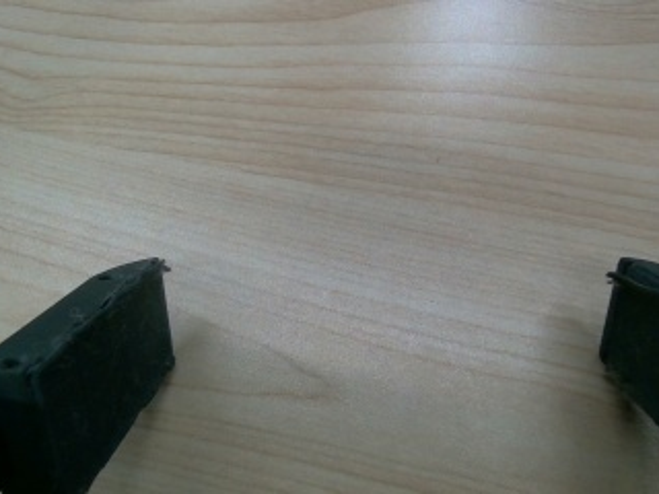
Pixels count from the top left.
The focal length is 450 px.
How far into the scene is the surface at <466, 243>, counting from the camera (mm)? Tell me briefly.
Around 110 mm.
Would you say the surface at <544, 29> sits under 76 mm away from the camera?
No
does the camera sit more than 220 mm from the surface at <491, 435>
No
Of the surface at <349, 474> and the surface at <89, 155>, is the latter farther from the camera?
Yes
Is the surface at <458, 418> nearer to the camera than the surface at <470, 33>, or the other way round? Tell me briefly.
I'd say the surface at <458, 418>.
